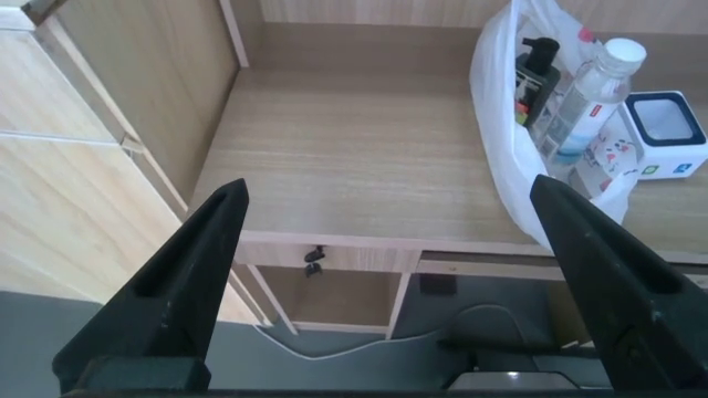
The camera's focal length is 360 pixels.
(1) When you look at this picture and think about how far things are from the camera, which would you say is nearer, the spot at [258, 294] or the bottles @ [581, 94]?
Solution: the bottles @ [581, 94]
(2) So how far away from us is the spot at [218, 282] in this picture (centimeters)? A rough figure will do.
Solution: around 10 centimeters
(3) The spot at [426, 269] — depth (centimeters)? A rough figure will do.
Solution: around 57 centimeters
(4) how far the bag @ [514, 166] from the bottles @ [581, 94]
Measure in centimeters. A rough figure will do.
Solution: around 11 centimeters
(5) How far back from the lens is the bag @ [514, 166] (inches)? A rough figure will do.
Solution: around 15 inches
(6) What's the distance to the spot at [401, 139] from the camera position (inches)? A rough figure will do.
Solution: around 21 inches
